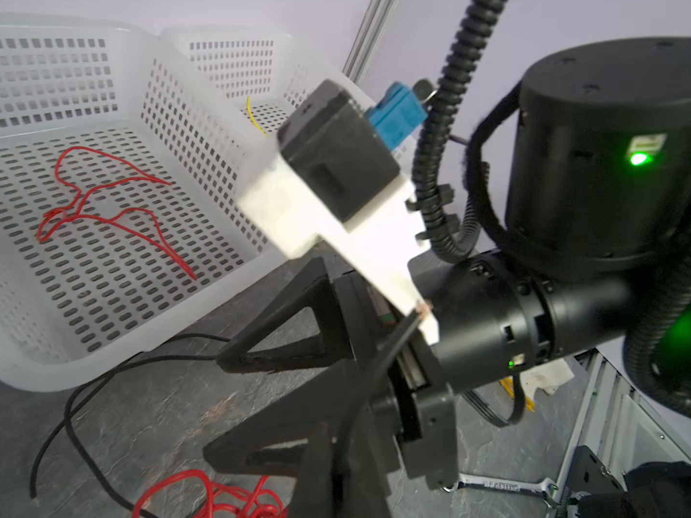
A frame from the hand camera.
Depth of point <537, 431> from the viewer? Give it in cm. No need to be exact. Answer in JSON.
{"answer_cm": 45}

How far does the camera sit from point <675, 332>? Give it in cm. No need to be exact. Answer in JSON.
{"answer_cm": 14}

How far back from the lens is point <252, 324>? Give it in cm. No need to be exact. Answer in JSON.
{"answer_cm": 17}

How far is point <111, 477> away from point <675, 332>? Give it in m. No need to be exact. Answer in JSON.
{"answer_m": 0.35}

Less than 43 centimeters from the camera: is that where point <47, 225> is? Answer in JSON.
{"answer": true}

